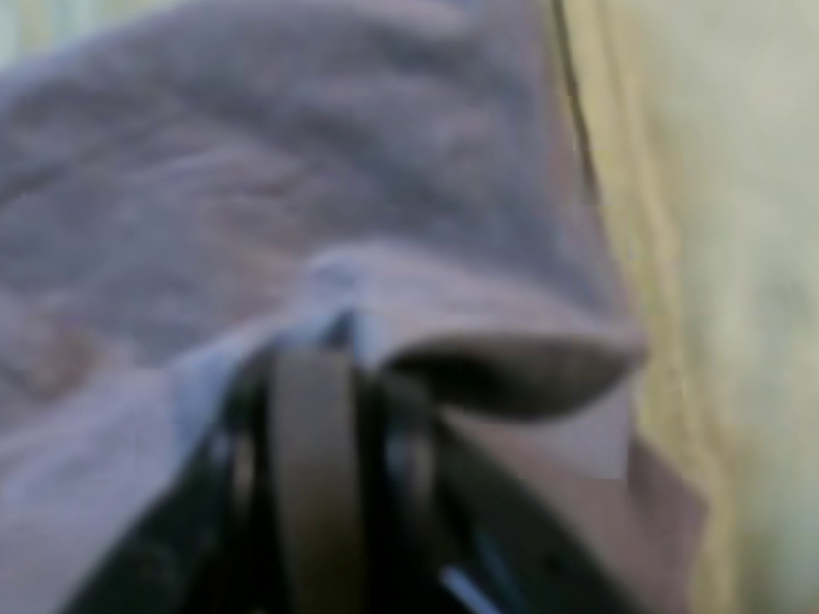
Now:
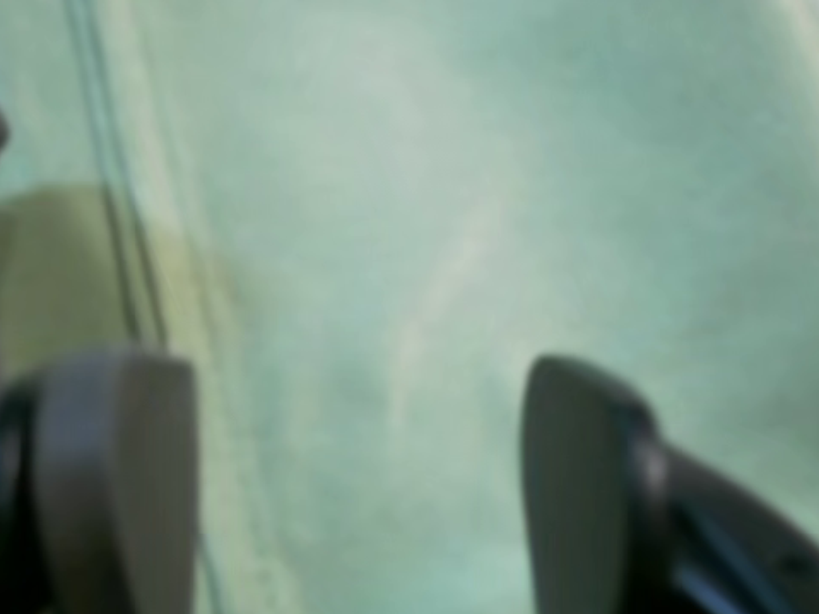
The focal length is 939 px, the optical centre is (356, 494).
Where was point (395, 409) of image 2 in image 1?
out of view
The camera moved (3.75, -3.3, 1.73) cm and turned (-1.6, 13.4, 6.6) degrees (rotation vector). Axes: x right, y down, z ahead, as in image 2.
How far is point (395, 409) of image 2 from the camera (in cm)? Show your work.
Match in image 1: out of view, so can't triangulate
Depth by eye ≈ 19.3 cm
